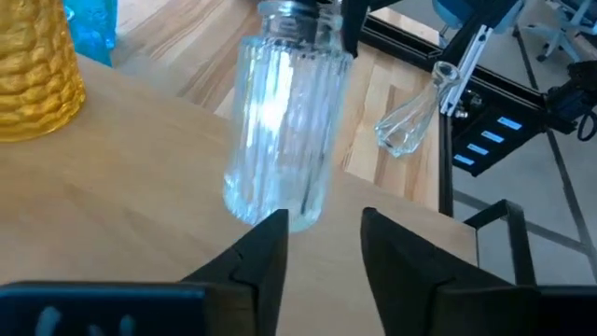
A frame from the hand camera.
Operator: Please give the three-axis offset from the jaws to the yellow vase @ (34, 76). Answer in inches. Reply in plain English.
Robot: To land the fingertips on the yellow vase @ (34, 76), translate the gripper 4.8 inches left, 2.0 inches up and 1.4 inches forward.
